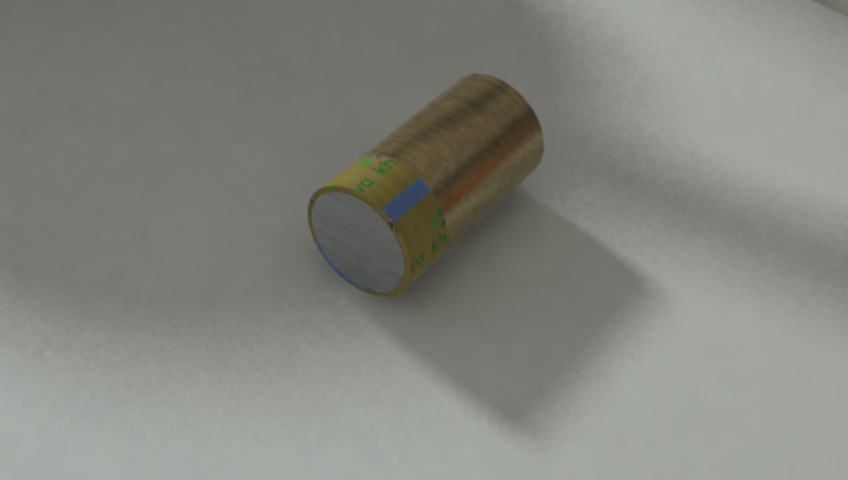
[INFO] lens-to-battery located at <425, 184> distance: 32.8 cm.
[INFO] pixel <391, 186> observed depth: 32.4 cm.
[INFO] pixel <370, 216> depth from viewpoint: 32.3 cm.
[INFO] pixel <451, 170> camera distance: 33.4 cm.
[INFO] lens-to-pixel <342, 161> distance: 38.0 cm.
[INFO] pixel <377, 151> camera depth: 33.5 cm.
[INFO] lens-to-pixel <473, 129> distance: 34.3 cm.
